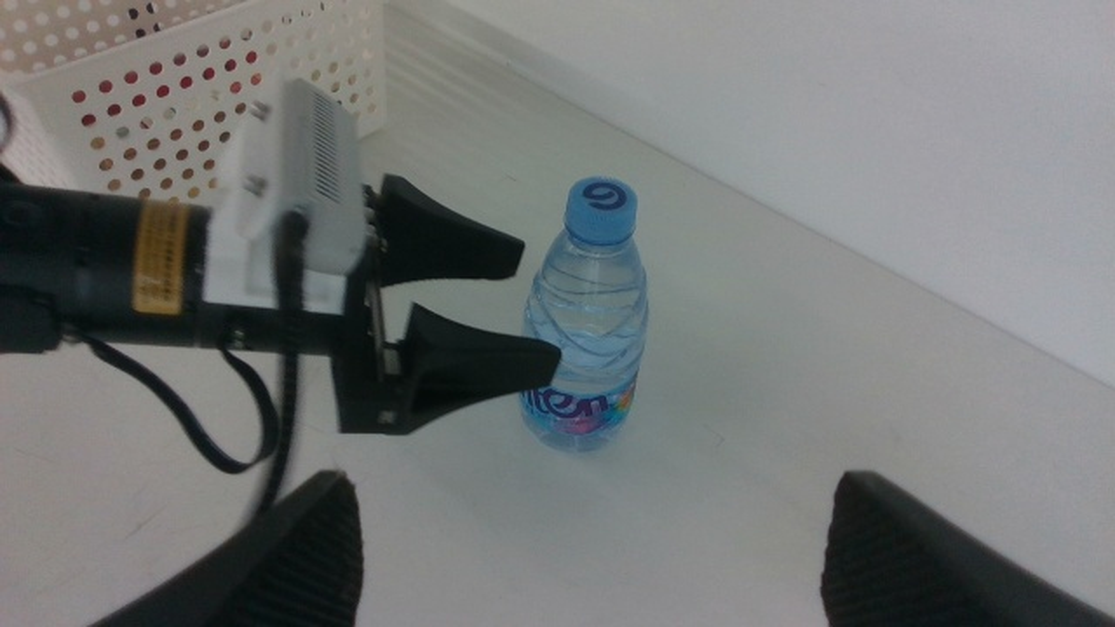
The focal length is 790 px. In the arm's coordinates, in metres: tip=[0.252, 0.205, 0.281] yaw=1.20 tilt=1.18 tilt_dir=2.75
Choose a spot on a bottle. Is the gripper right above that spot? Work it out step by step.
Bottle: pixel (589, 331)
Spot straight below the gripper: below the image
Offset right in the image ~ 0.015 m
Offset up in the image ~ 0.194 m
Image right, in the arm's axes = (cos(yaw), sin(yaw)) = (cos(1.20), sin(1.20)) = (0.362, 0.932)
Image up, in the arm's axes = (-sin(yaw), cos(yaw)) = (-0.932, 0.362)
Move = offset right * image right + offset up * image up = 0.015 * (0.362, 0.932) + 0.194 * (-0.932, 0.362) = (-0.175, 0.084) m
New position = tip + move = (0.252, 0.205) + (-0.175, 0.084) = (0.077, 0.289) m
Length of the move = sqrt((-0.175)**2 + 0.084**2) = 0.194 m
Lined up (within 0.02 m)? 0.194 >= 0.02, so no
